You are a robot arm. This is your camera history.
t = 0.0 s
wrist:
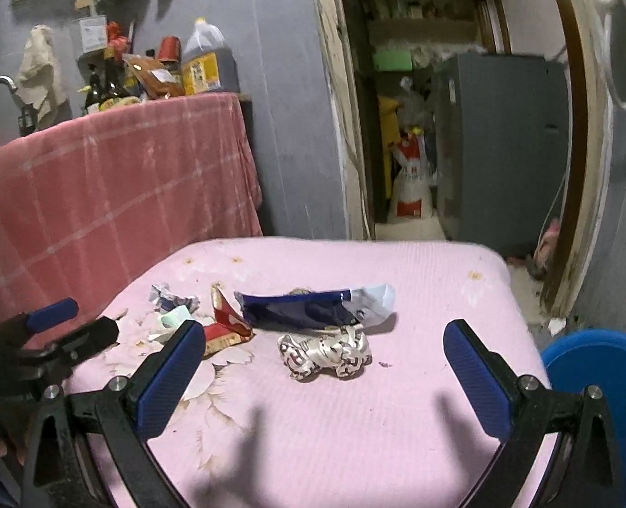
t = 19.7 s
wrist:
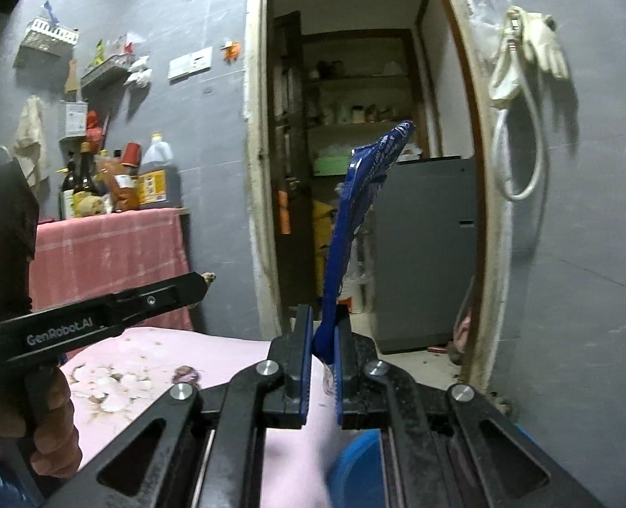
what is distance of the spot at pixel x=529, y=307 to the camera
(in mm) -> 659 mm.
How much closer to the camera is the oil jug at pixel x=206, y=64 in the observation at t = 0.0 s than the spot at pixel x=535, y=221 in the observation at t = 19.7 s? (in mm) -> 110 mm.
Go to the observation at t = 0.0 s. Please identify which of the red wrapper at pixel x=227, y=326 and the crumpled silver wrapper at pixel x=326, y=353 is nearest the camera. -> The crumpled silver wrapper.
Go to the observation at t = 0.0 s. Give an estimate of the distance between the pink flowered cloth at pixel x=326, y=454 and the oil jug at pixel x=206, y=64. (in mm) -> 736 mm.
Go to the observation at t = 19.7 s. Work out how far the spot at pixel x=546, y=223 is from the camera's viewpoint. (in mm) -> 570 mm.
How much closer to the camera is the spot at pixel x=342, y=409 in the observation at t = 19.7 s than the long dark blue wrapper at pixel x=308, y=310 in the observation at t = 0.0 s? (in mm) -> 133 mm.
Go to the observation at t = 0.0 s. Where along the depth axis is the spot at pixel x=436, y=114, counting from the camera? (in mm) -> 1142 mm.
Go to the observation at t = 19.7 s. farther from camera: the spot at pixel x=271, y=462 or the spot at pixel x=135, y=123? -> The spot at pixel x=135, y=123.
